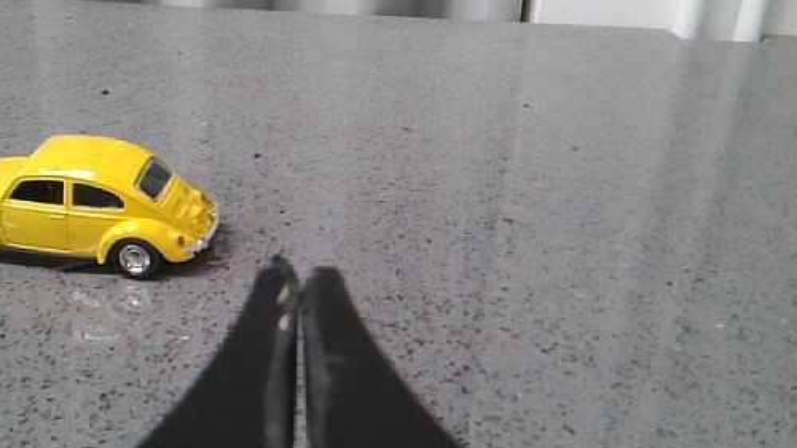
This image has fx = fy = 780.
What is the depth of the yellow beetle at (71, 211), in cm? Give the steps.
True span ≈ 4.5 cm
Edges: (66, 254), (80, 136)
Span in pixels = √((80 − 66)² + (254 − 136)²) = 119 px
Distance from the camera = focal length × true span ÷ span in pixels = 780 × 4.5 ÷ 119 = 29.5 cm
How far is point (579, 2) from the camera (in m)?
0.64
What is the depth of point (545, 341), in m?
0.27
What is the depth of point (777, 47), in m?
0.62
